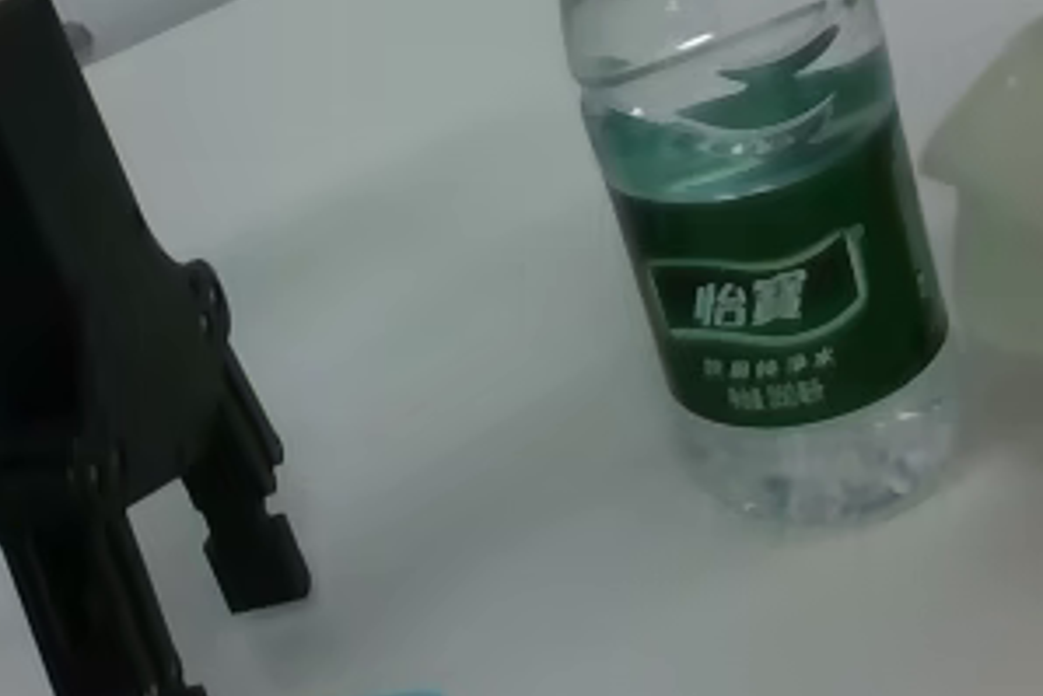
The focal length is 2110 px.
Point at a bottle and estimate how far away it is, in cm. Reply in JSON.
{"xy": [722, 26], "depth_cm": 37.9}
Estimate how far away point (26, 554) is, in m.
0.368
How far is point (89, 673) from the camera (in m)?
0.377
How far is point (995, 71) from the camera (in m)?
0.455
